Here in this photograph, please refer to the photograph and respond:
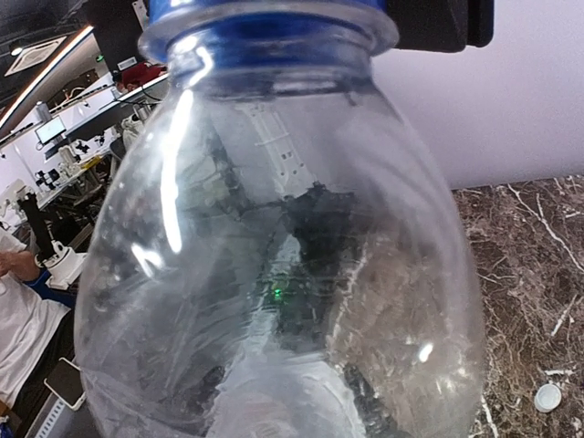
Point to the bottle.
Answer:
[274, 255]

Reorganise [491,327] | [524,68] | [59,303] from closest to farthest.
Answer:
[491,327]
[524,68]
[59,303]

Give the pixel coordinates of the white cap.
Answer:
(547,397)

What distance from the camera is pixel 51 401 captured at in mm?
448

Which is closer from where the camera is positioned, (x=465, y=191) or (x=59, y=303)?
(x=465, y=191)

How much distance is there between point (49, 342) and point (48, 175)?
2727 mm

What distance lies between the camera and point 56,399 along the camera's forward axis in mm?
451

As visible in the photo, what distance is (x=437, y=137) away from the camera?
57.2 centimetres

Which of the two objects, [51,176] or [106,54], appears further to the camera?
[51,176]

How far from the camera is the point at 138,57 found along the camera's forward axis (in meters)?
0.69

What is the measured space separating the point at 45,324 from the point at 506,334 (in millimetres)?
1079

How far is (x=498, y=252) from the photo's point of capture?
42.0cm

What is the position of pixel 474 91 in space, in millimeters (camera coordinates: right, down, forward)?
(369, -248, 495)

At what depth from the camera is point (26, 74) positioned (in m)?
3.72

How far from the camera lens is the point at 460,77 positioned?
48.9 centimetres

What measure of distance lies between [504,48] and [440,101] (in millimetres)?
176

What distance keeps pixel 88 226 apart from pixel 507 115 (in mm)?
3462

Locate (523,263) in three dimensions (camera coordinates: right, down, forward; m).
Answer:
(0.370, 0.067, 0.382)

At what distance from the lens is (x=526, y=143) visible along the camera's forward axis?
0.51 metres
